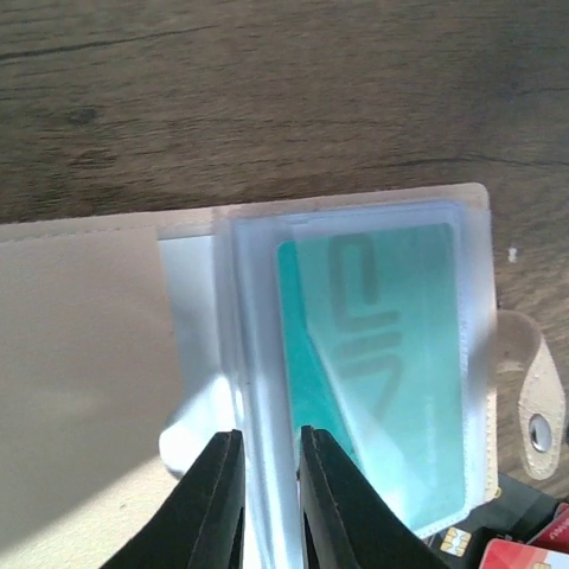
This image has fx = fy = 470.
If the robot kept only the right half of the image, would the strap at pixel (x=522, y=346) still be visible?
yes
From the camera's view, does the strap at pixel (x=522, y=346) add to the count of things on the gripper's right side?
yes
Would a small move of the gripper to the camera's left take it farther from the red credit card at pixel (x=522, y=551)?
yes
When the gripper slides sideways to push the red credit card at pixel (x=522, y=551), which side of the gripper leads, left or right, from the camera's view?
right
